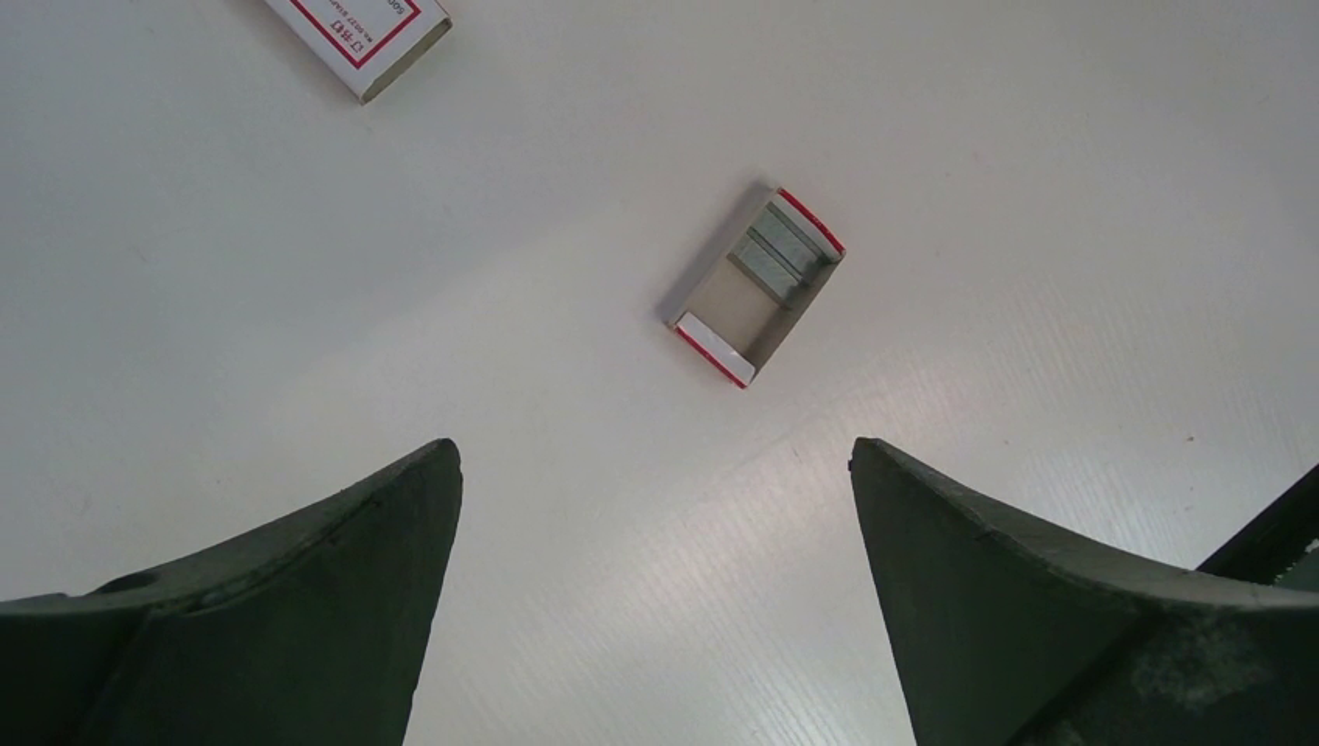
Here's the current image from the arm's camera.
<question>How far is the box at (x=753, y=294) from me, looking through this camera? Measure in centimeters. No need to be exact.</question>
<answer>Close to 26 cm.</answer>
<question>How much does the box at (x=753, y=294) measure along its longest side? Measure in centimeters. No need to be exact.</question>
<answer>I'd say 7 cm.</answer>
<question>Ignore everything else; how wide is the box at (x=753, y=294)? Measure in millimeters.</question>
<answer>Around 40 mm across.</answer>
